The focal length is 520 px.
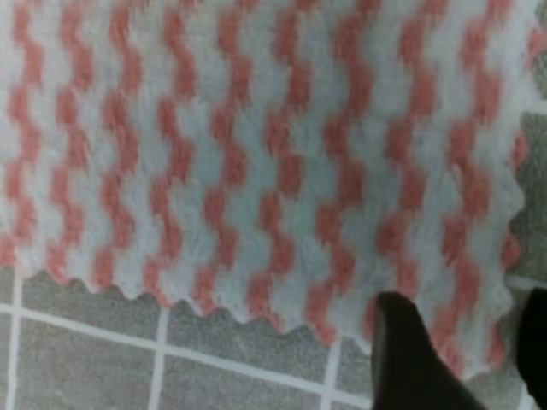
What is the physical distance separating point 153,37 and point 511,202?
3.80 inches

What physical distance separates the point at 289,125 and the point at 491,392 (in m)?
0.082

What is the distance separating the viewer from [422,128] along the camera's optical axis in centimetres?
12.2

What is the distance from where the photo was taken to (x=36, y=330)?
15.9 cm

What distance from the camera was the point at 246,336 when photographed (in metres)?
0.142

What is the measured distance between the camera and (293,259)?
13.4 cm

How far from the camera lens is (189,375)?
0.148 metres

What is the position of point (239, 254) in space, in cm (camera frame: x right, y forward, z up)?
(-0.7, 13.8, -0.9)

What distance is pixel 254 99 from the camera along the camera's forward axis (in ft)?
0.430

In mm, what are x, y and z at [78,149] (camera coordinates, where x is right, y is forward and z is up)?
(-52, 145, 20)

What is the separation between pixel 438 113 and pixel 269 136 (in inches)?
1.59

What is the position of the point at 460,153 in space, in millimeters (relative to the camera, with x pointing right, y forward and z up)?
(45, 121, 15)

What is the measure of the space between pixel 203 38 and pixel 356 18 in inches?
1.50

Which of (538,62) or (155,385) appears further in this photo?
(155,385)

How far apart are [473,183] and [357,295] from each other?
0.126 ft

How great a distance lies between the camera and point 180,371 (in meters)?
0.148

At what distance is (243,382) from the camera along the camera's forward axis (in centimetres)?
14.4

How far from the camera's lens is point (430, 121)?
122 millimetres

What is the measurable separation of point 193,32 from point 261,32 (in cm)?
1.8
